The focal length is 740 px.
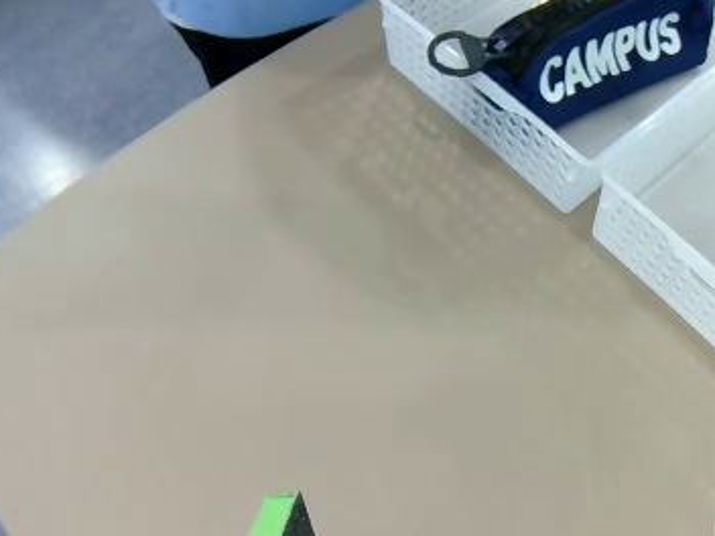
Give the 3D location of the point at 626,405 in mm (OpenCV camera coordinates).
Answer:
(167, 86, 433)

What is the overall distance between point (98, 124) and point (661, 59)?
1505 millimetres

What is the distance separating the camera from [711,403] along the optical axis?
430 mm

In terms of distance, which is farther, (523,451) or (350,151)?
(350,151)

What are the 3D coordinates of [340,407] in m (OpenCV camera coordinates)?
(-0.011, 0.084, 0.442)

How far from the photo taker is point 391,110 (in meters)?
0.55

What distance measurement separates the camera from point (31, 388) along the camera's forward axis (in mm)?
452

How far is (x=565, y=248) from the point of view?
1.603ft

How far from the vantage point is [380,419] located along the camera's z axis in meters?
0.44

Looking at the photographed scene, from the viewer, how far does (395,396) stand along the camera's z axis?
44.4 cm

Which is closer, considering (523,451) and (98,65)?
(523,451)

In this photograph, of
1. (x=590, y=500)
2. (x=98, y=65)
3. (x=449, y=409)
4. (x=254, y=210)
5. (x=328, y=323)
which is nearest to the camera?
(x=590, y=500)

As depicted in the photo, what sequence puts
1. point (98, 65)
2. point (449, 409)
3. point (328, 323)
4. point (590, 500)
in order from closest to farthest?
1. point (590, 500)
2. point (449, 409)
3. point (328, 323)
4. point (98, 65)

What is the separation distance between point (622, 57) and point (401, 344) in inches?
11.29

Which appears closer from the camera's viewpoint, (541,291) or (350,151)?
(541,291)

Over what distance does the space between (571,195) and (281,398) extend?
0.23 meters

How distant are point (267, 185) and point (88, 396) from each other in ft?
0.63

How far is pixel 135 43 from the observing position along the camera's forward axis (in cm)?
187.8

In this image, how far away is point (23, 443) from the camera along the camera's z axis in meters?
0.43

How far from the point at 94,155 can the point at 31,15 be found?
0.65 m

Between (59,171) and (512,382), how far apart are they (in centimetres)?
151.6

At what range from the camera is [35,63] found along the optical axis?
1870 millimetres

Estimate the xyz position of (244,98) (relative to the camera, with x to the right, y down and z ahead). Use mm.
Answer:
(-89, -131, 560)
